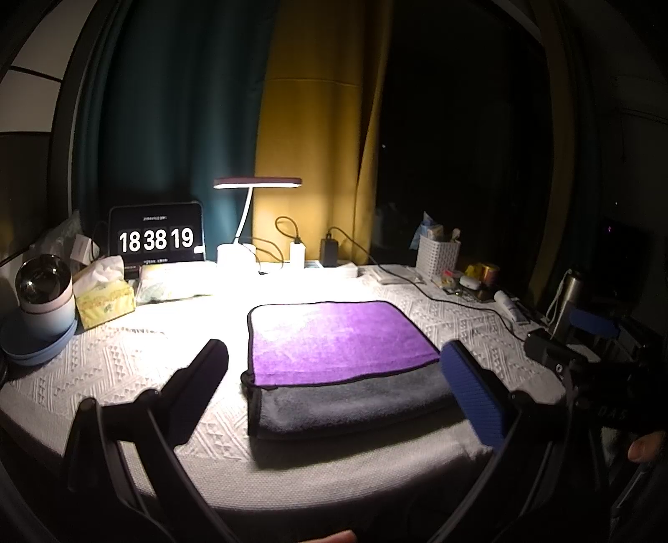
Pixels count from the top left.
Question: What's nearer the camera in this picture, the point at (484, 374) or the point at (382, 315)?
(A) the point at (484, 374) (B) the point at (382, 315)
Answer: (A) the point at (484, 374)

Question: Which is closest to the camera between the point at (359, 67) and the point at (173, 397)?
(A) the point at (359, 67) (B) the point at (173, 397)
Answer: (B) the point at (173, 397)

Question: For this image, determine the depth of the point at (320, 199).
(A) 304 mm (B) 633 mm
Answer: (B) 633 mm

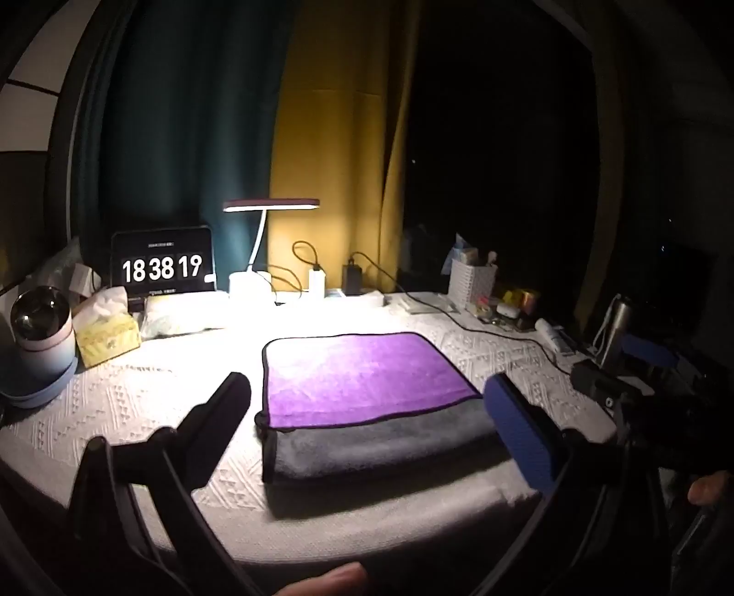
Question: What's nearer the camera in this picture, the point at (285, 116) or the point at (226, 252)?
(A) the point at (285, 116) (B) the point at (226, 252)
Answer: (A) the point at (285, 116)

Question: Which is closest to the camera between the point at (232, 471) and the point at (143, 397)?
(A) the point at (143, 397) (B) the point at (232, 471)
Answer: (B) the point at (232, 471)

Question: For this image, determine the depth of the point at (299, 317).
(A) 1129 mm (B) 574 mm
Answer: (B) 574 mm

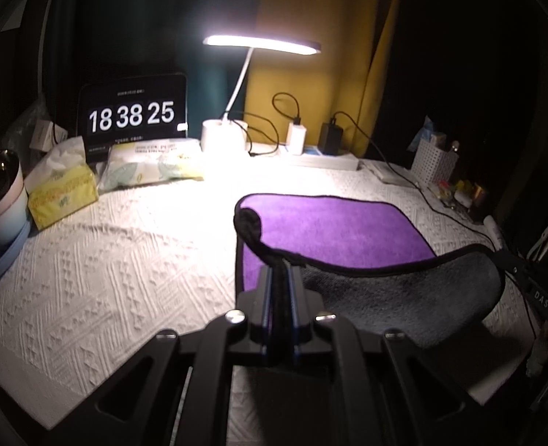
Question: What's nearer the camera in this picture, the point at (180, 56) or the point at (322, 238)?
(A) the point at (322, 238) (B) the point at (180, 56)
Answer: (A) the point at (322, 238)

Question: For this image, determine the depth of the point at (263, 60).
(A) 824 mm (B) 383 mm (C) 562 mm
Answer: (B) 383 mm

